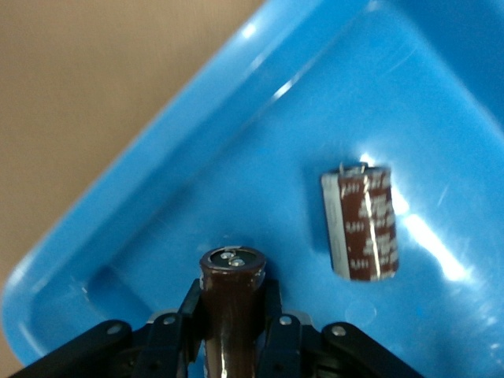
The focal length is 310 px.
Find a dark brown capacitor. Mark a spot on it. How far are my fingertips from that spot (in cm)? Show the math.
Where the fingertips would meet: pixel (235, 307), depth ≈ 16.4 cm
Dark brown capacitor: pixel (231, 269), depth ≈ 12.4 cm
Forward = object depth − fingertip depth = 12.4 − 16.4 = -4.0 cm
Right of the fingertips ≈ 0.1 cm
Down from the fingertips ≈ -3.1 cm
Straight-line distance = √(forward² + right² + down²) = √((-4.0)² + 0.1² + (-3.1)²) = 5.1 cm
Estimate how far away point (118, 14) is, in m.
0.142
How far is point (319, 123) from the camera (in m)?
0.144
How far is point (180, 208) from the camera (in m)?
0.156
